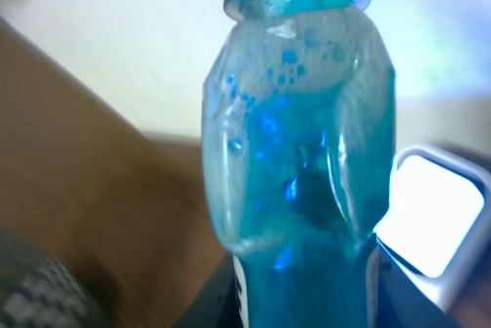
how much do we translate the arm in the plane at right angles to the fingers to target the bottle @ [299, 141]
(Unit: cm) Answer in a sentence. Shift 0.2 cm to the right and 4.7 cm up.
